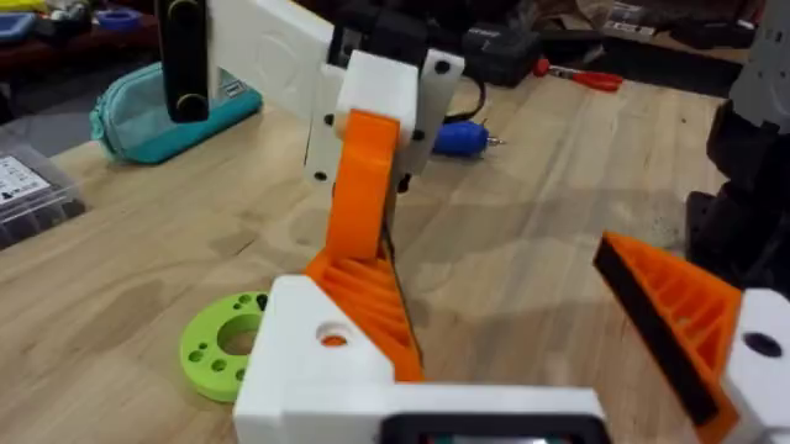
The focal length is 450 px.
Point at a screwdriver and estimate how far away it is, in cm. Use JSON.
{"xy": [464, 139], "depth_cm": 56.6}
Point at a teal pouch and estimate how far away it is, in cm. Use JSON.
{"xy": [141, 137], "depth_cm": 52.9}
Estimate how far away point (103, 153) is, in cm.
56.3
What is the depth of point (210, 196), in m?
0.499
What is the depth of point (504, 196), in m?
0.525
